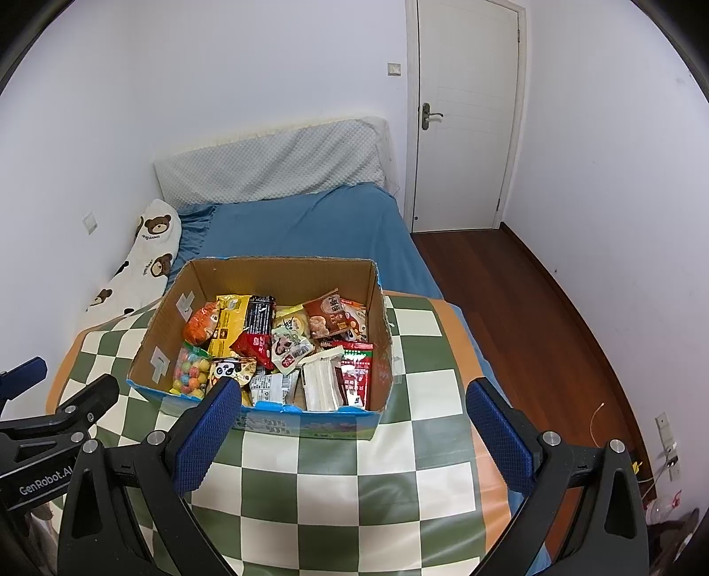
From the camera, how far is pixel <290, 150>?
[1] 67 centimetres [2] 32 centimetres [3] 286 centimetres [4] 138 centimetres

[4] 138 centimetres

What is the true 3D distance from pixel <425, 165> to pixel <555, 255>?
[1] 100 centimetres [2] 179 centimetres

[1] 100 centimetres

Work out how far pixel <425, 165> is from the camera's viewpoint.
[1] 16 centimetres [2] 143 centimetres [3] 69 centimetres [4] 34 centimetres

[2] 143 centimetres

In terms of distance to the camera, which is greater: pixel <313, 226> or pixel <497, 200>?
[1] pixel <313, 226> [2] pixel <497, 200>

[2] pixel <497, 200>

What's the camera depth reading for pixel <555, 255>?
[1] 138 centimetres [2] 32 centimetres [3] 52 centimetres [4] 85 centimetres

[1] 138 centimetres

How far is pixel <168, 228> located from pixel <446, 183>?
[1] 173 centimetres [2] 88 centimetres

[1] 173 centimetres

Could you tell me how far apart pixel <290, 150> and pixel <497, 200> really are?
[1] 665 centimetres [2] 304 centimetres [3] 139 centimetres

[3] 139 centimetres

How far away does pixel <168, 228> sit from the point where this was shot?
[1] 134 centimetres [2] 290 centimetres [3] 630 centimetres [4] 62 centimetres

[1] 134 centimetres

